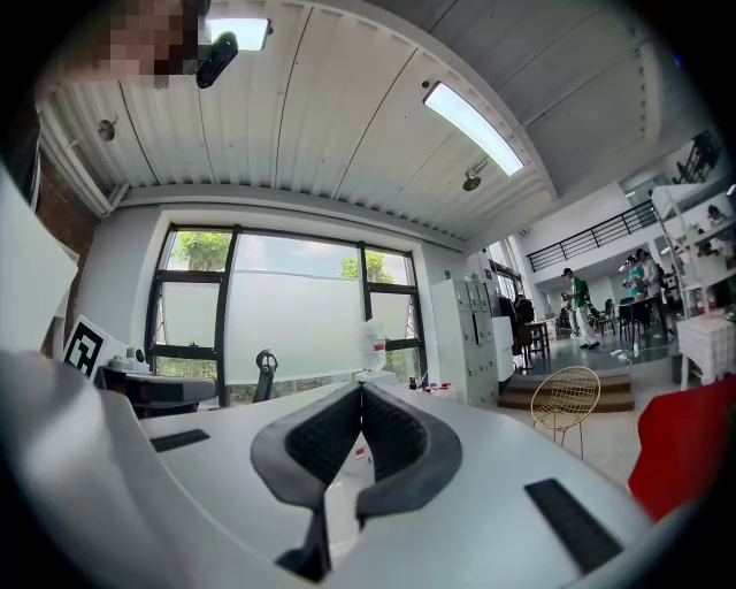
- the point at <424, 243> depth from viewpoint (m): 2.72
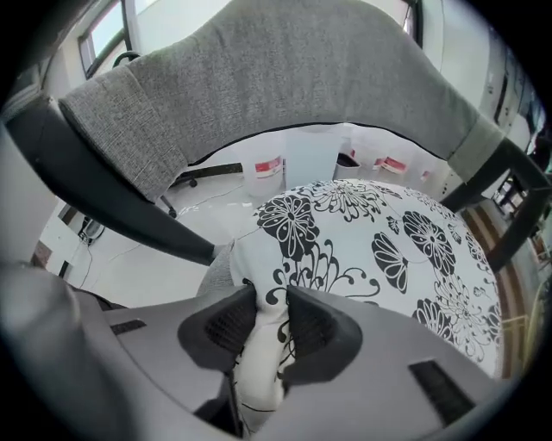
- the point at <291, 170> depth from viewpoint (m): 0.76
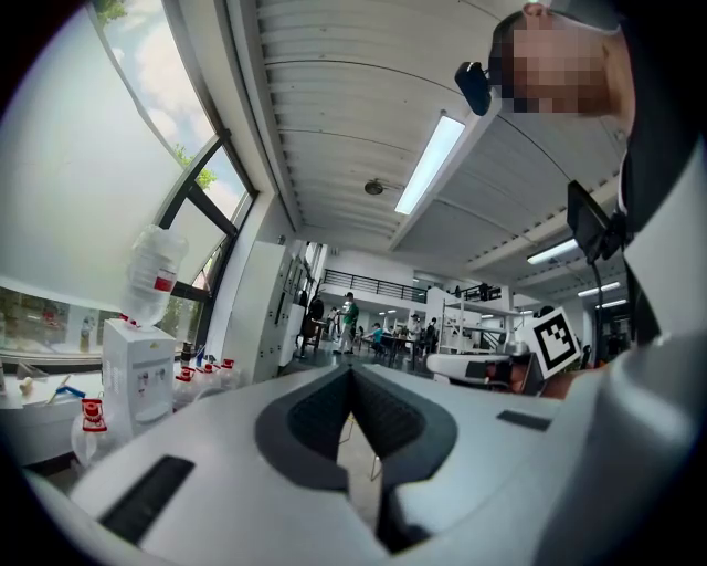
- the point at <314, 137> depth from viewpoint (m): 1.41
